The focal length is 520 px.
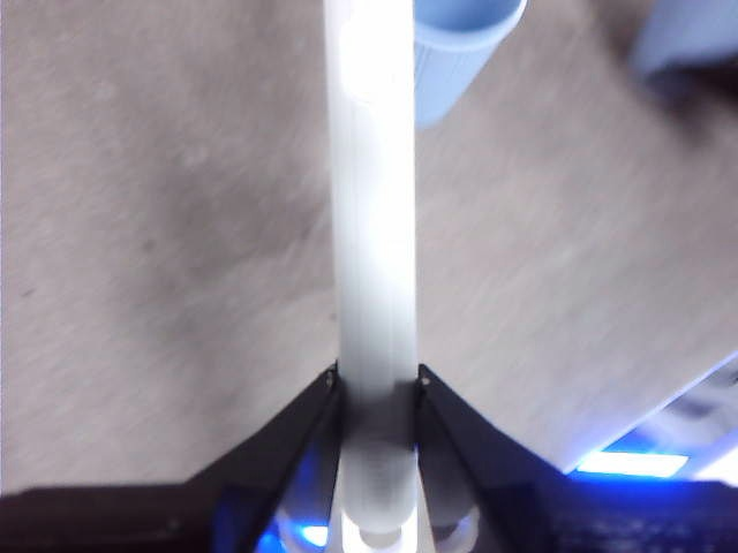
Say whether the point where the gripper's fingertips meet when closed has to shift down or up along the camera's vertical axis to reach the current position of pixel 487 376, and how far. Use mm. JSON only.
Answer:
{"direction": "down", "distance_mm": 35}

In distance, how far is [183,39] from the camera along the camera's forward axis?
358 millimetres

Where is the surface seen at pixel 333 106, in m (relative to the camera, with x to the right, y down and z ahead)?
(-0.009, -0.035, 0.107)

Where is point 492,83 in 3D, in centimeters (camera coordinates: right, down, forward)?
(8.2, -13.9, 37.6)

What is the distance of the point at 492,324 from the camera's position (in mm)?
335

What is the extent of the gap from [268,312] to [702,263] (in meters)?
0.294

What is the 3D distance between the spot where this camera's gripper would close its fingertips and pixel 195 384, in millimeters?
209

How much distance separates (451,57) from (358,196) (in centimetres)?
19.4

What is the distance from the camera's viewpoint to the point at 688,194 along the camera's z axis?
14.61 inches

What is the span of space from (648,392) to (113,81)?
40.1cm

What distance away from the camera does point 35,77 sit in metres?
0.340

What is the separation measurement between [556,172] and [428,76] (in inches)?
4.98

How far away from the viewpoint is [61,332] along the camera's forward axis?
0.308 metres

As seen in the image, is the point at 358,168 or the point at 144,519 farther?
the point at 358,168

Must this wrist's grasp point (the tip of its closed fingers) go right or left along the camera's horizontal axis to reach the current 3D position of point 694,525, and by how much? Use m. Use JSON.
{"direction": "right", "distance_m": 0.032}

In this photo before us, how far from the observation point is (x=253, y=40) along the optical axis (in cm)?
36.3

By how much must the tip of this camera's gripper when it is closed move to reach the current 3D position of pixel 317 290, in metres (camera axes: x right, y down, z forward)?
(-0.038, -0.018, 0.195)

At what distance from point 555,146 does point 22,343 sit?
14.21 inches

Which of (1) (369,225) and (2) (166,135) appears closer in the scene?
(1) (369,225)

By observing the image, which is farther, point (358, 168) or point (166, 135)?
point (166, 135)

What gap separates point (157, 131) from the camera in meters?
0.340

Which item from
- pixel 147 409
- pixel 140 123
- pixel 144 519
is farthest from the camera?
pixel 140 123

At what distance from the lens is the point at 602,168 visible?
1.210 feet

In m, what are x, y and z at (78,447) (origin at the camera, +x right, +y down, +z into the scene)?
(-0.168, 0.096, 0.296)

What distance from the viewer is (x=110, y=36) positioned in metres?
0.353

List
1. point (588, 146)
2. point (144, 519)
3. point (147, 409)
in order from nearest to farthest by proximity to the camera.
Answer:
1. point (144, 519)
2. point (147, 409)
3. point (588, 146)

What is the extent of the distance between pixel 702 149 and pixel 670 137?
25 millimetres
